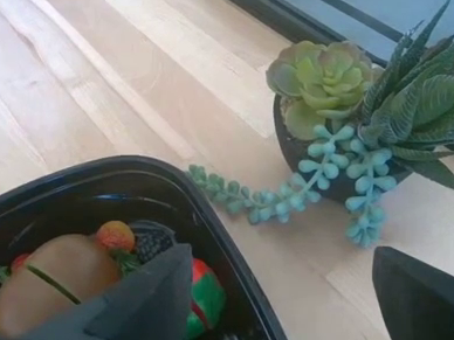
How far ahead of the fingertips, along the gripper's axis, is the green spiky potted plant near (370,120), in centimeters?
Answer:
About 10.6 centimeters.
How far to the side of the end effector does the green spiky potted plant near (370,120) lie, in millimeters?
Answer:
Right 52 millimeters.
